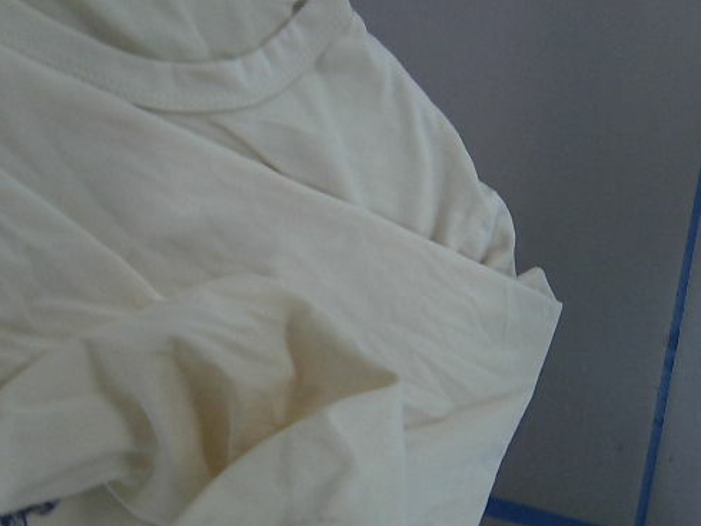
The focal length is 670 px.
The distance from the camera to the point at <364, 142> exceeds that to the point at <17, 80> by 3.0 inches.
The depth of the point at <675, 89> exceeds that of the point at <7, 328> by 9.5 inches.
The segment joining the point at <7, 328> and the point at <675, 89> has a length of 16.7 inches.
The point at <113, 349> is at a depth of 8.5 inches.
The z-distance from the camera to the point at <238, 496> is 7.2 inches.
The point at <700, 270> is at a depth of 17.6 inches.
